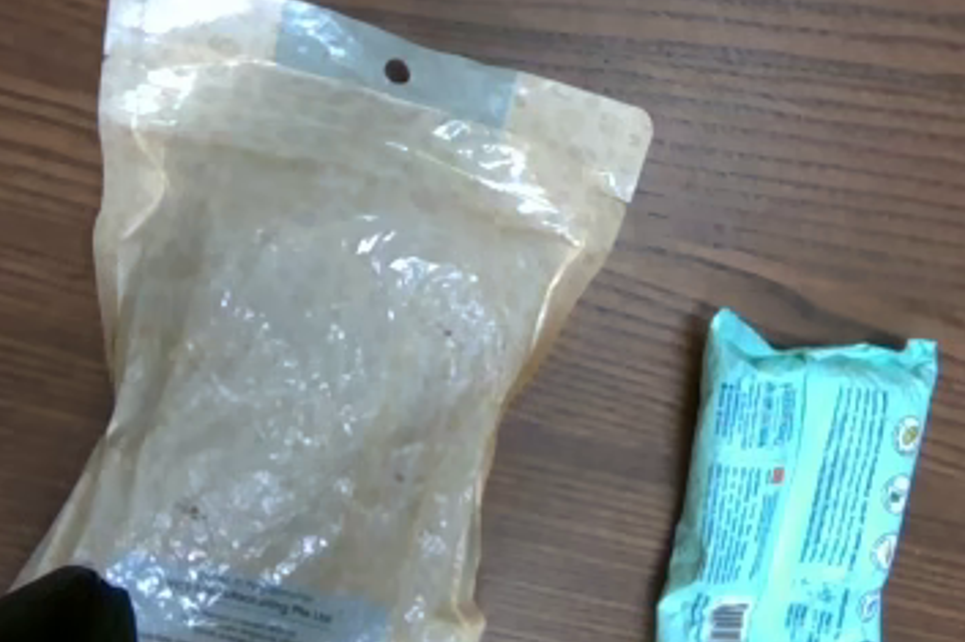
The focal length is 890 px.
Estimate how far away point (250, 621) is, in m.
0.25
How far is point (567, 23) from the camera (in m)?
0.29
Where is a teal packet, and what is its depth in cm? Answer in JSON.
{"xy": [816, 411], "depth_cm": 27.8}
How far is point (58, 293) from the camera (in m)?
0.27
